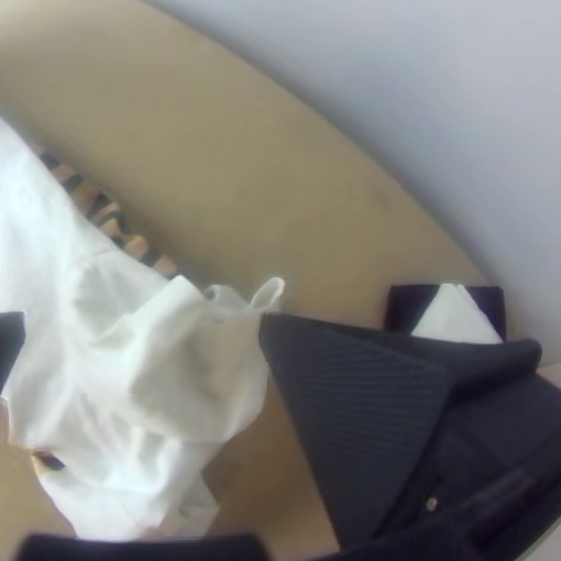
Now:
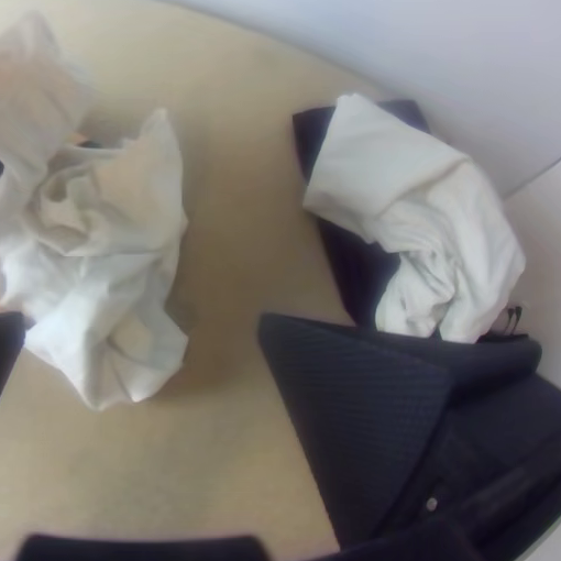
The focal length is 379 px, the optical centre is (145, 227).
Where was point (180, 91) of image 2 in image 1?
[288, 224]
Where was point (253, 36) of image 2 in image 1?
[373, 170]
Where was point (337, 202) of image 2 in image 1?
hidden
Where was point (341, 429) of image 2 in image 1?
on the gripper
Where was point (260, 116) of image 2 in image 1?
[359, 276]
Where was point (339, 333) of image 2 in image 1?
on the gripper
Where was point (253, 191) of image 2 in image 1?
hidden
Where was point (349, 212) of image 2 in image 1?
hidden
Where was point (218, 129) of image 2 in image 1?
[315, 283]
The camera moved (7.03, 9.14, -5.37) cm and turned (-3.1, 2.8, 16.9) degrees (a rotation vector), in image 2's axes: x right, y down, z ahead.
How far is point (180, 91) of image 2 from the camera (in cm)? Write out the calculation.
Same point in image 1: (288, 224)
Lens distortion: too large to triangulate
Depth ≈ 39.8 cm
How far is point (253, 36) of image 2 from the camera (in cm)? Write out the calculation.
Same point in image 1: (373, 170)
Lens distortion: too large to triangulate
Depth ≈ 43.5 cm
